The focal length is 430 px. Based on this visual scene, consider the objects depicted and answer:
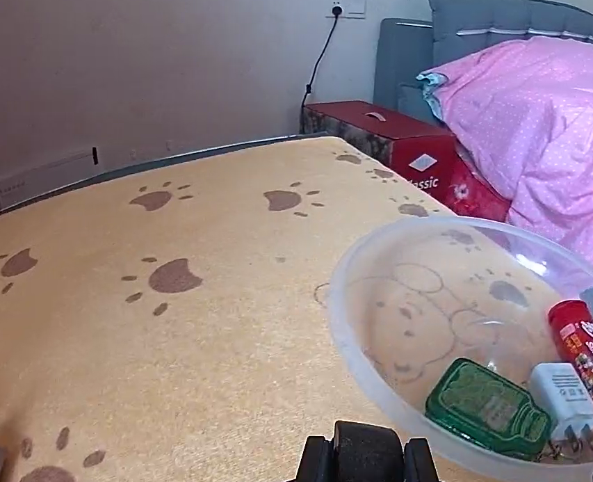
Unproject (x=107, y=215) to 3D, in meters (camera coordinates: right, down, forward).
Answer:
(-0.185, -0.033, 0.393)

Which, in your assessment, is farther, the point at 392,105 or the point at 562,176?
the point at 392,105

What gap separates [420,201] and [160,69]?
1.255 metres

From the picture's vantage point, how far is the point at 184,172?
0.469 meters

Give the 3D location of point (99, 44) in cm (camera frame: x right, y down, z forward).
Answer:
(-67.1, -69.1, 123.2)

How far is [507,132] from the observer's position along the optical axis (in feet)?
3.802

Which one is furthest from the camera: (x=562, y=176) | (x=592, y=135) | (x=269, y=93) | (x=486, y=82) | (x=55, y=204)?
(x=269, y=93)

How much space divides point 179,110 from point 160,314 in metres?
1.341

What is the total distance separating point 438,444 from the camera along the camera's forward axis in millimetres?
157

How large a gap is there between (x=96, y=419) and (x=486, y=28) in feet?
5.876

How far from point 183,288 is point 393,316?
147mm

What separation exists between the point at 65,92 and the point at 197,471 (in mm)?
1460

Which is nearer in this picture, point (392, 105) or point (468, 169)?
point (468, 169)

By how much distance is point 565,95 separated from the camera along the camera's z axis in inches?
40.23

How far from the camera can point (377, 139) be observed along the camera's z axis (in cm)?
124.3

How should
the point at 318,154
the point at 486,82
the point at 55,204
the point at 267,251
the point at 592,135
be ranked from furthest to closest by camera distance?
the point at 486,82 > the point at 592,135 > the point at 318,154 > the point at 55,204 > the point at 267,251

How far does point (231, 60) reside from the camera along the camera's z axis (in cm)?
144.7

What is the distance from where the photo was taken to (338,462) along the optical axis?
0.103 meters

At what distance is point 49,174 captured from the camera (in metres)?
1.356

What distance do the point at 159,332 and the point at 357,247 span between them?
13.8cm

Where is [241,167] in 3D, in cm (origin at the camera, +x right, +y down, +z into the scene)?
(-6.2, -8.3, 47.6)

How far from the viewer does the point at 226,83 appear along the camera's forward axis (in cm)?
148.2

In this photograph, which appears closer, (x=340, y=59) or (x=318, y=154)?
(x=318, y=154)
